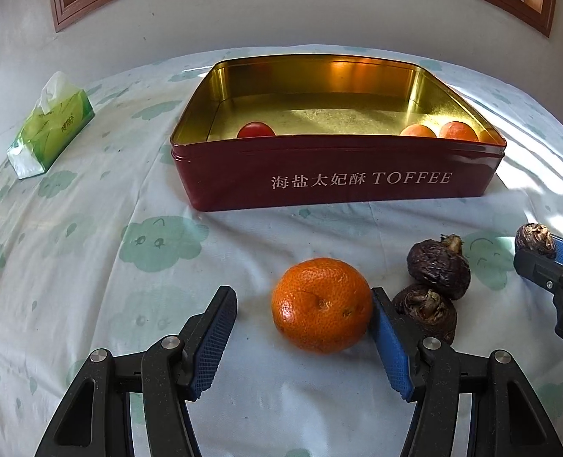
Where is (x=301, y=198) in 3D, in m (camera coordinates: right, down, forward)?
(0.012, -0.018, 0.162)

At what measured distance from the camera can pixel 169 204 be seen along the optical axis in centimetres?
17.2

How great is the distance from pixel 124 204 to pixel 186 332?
139 mm

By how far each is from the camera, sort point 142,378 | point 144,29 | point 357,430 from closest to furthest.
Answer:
1. point 142,378
2. point 357,430
3. point 144,29

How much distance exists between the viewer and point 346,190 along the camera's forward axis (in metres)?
0.157

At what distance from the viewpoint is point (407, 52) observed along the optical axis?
0.500 metres

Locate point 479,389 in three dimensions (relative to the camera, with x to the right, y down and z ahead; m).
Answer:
(0.062, 0.053, 0.053)

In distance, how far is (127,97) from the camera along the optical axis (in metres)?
0.332

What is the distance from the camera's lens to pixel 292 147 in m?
0.132

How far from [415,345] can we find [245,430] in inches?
3.15

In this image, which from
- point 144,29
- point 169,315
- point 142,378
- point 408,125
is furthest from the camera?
point 144,29

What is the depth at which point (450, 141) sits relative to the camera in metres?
0.127

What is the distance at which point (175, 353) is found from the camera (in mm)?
71

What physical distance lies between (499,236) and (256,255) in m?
0.172

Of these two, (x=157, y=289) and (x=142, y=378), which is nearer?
(x=142, y=378)

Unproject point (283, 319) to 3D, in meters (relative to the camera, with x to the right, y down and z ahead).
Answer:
(0.000, 0.035, 0.097)

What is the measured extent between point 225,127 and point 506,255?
26.0 centimetres

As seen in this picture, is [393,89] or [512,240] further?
[393,89]

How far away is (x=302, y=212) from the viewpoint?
0.162m

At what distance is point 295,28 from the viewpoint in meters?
0.489

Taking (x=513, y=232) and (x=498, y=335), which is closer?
(x=498, y=335)

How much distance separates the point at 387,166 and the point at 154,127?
241 millimetres

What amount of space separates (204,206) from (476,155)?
186mm
